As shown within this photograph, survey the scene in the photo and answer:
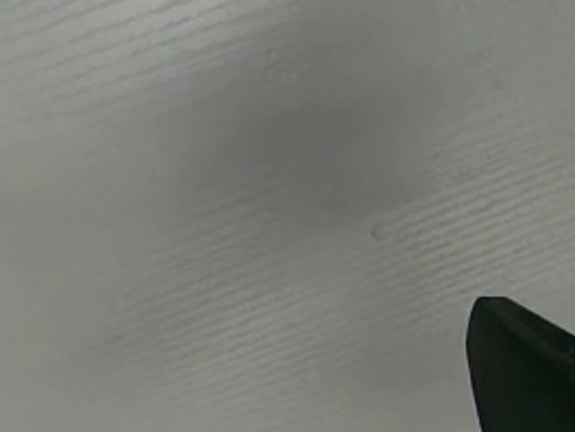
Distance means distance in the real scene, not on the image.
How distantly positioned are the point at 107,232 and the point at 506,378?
0.150 metres

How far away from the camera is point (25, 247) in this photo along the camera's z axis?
0.253 metres

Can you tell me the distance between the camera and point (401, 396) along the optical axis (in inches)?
10.29

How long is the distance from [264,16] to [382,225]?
6.8 centimetres

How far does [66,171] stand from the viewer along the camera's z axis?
0.810 ft

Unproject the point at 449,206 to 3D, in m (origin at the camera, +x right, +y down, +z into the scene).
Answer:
(0.046, -0.003, 0.246)

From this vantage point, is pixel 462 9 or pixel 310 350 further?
pixel 310 350

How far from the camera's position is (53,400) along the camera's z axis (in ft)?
0.873

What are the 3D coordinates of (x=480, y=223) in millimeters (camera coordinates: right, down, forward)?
(55, 2, 247)

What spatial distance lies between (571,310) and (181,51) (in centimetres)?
13.6

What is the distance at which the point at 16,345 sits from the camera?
0.262m

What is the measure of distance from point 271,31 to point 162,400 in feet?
0.385

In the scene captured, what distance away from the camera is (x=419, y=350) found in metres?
0.257

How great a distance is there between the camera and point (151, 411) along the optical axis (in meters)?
0.266

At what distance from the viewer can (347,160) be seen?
0.243 meters

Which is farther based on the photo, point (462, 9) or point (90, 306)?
point (90, 306)

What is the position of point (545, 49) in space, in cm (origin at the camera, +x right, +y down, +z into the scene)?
(7.0, -4.5, 23.4)

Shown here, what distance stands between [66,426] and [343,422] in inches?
3.45

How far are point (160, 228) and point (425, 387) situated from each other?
9.3 centimetres

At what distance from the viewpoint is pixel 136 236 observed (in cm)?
25.1
